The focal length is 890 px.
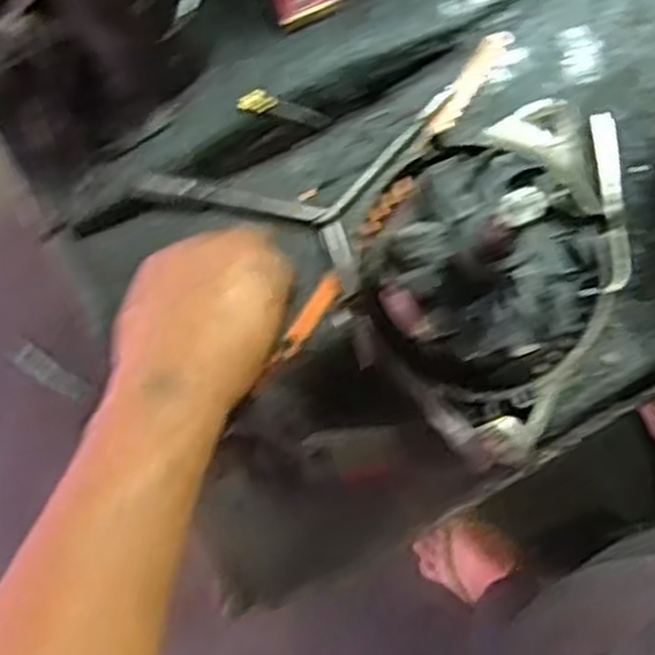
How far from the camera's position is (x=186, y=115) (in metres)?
0.630

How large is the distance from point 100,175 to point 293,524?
0.889 ft

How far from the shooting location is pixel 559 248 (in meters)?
0.408

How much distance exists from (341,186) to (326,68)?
0.093m

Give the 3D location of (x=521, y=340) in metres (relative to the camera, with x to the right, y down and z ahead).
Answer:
(0.091, 0.005, 0.412)

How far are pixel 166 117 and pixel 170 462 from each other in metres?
0.285

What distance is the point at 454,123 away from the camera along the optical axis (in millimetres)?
621

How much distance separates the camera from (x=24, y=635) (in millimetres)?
397

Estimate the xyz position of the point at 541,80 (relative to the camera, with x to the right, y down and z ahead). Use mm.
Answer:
(157, -182, 627)

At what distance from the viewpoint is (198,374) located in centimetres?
47.9

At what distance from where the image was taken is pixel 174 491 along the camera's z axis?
0.447 m

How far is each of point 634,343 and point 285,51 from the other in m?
0.325

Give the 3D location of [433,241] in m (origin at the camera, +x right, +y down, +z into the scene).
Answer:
(0.051, -0.042, 0.420)

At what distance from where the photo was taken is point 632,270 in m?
0.613

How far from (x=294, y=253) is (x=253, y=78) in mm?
131

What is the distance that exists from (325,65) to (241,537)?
0.334m

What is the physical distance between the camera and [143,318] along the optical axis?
0.506 m

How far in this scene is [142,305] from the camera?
51.4 cm
